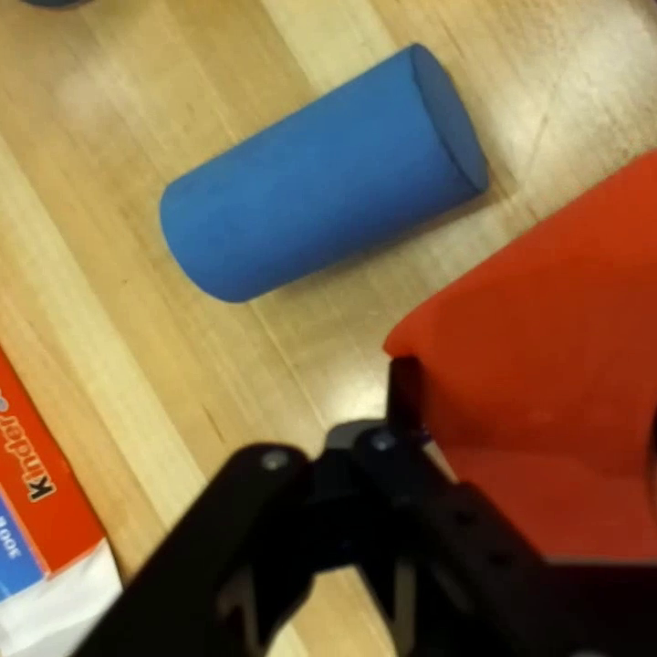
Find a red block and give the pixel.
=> (588, 265)
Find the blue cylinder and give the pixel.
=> (323, 173)
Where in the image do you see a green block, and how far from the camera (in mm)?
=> Not found
